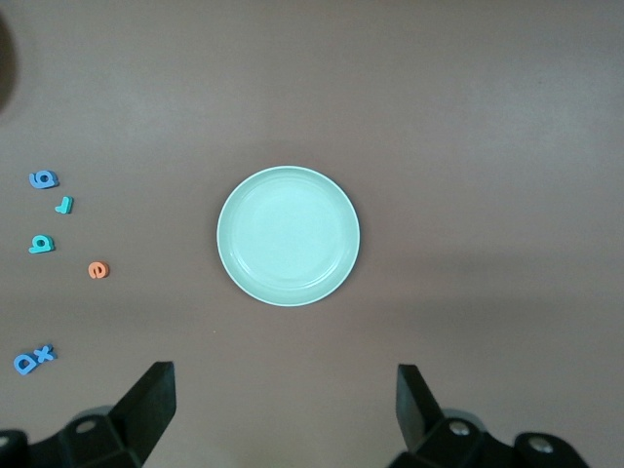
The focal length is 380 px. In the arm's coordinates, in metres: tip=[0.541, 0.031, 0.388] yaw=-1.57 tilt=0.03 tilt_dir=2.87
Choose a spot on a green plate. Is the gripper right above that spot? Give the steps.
Green plate: pixel (289, 228)
Going straight down, the gripper lands at: (306, 237)
Gap right in the image: about -0.025 m
Gap up in the image: about 0.013 m
Image right, in the arm's axes = (cos(yaw), sin(yaw)) = (cos(-1.57), sin(-1.57)) = (0.001, -1.000)
Image up, in the arm's axes = (-sin(yaw), cos(yaw)) = (1.000, 0.001)
Move = gap right * image right + gap up * image up = -0.025 * (0.001, -1.000) + 0.013 * (1.000, 0.001) = (0.013, 0.025) m
New position = tip + move = (0.541, 0.031) + (0.013, 0.025) = (0.554, 0.056) m
Distance to move = sqrt(0.013^2 + 0.025^2) = 0.028 m
Lined up (within 0.02 m)? 0.028 >= 0.02, so no
